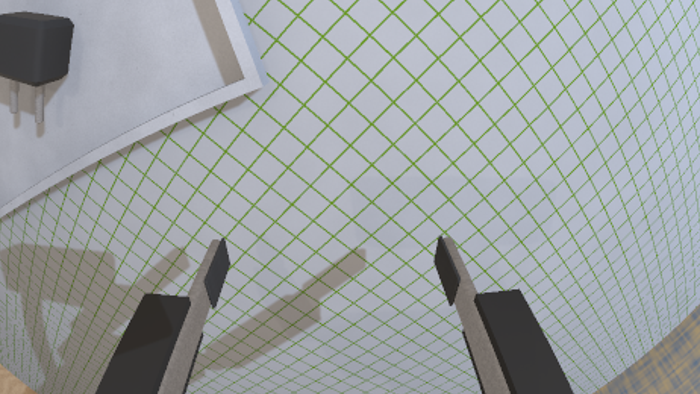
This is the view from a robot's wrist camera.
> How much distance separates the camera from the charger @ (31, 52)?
The depth of the charger @ (31, 52) is 7.9cm.
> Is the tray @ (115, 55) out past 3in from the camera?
yes
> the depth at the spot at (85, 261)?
The spot at (85, 261) lies at roughly 15.3cm from the camera.
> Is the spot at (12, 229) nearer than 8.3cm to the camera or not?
no
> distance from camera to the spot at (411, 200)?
In this image, the depth of the spot at (411, 200) is roughly 13.9cm.
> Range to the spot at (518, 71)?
The distance from the camera to the spot at (518, 71) is 11.5cm.
